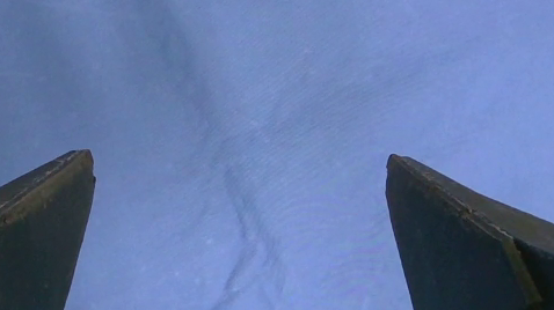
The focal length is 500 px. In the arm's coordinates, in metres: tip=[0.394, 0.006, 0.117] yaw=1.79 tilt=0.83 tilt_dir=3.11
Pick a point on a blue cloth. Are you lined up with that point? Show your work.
Blue cloth: pixel (245, 6)
Spot straight below the gripper: (188, 126)
Gap right in the picture ≈ 0.028 m
Gap up in the picture ≈ 0.057 m
Picture right, in the arm's axes = (cos(yaw), sin(yaw)) = (cos(1.79), sin(1.79)) = (-0.217, 0.976)
Picture up, in the arm's axes = (-sin(yaw), cos(yaw)) = (-0.976, -0.217)
Move = gap right · picture right + gap up · picture up = 0.028 · (-0.217, 0.976) + 0.057 · (-0.976, -0.217) = (-0.062, 0.015) m
New position = tip + move = (0.394, 0.006) + (-0.062, 0.015) = (0.332, 0.021) m
Distance to move = √((-0.062)² + 0.015²) = 0.064 m
Lined up (within 0.02 m)? 0.064 ≥ 0.02, so no
